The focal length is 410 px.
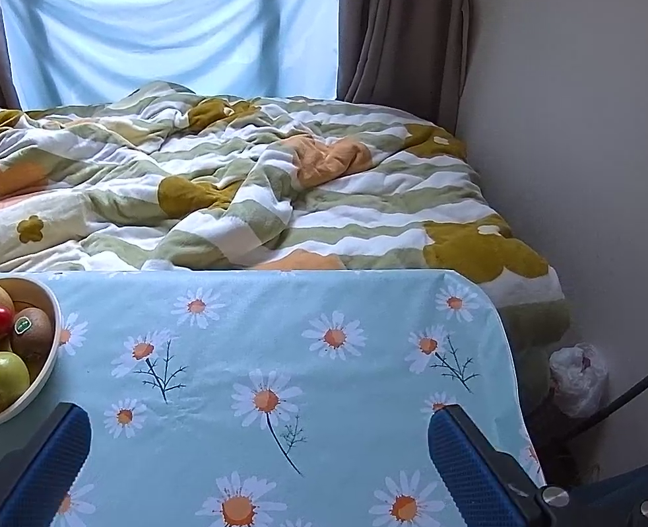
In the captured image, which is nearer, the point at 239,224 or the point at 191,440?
the point at 191,440

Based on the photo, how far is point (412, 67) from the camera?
1.339 metres

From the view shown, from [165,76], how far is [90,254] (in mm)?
999

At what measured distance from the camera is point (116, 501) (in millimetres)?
253

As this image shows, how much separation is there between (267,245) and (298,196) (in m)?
0.190

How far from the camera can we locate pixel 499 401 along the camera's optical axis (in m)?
0.349

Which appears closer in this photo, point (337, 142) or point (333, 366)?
point (333, 366)

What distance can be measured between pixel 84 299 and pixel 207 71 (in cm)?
127.9

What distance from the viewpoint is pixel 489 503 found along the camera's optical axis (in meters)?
0.078

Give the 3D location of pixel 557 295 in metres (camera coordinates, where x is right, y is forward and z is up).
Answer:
(0.395, 0.599, -0.044)

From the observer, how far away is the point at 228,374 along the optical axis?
1.173 ft

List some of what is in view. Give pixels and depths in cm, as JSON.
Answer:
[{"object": "rumpled bed", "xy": [156, 186], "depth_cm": 78.6}]

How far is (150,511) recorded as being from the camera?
0.831 feet

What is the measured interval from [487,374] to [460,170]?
2.372 ft

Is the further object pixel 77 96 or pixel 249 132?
pixel 77 96

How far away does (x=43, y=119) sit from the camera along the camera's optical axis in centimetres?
98.8

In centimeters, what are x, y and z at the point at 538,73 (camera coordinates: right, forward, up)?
(57.6, 87.0, 49.4)

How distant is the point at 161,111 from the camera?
110.4 centimetres
